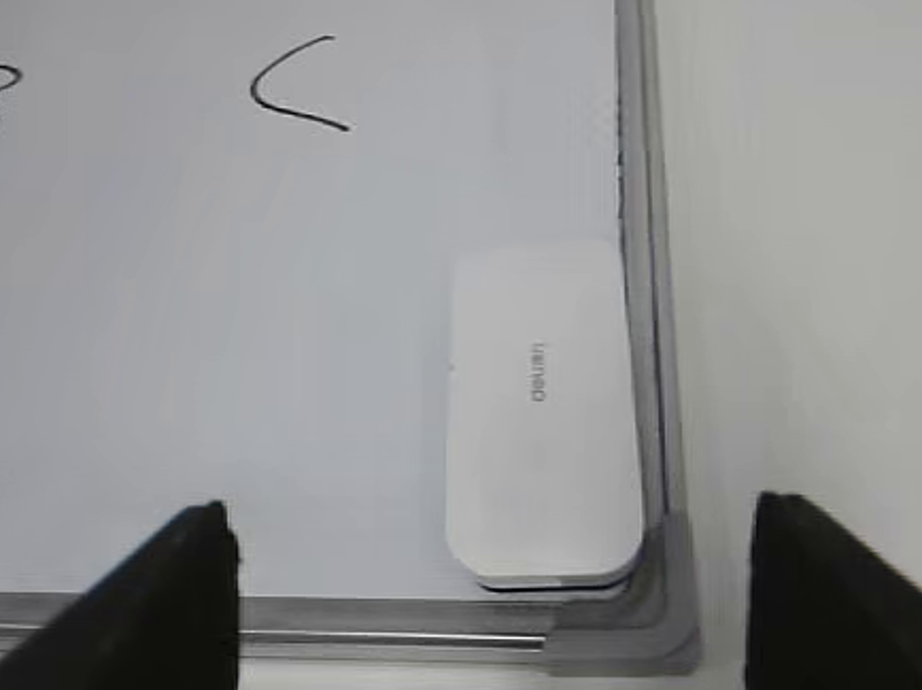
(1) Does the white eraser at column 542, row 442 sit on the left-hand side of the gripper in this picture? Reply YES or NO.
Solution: NO
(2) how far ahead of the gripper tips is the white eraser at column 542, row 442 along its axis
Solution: The white eraser at column 542, row 442 is 0.20 m ahead.
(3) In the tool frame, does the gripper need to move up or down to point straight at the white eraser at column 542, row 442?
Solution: Go down.
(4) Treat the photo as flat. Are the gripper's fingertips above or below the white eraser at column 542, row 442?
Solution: The gripper's fingertips appear below the white eraser at column 542, row 442 in the photo.
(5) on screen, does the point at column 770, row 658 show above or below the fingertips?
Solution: The point at column 770, row 658 appears below the fingertips in the picture.
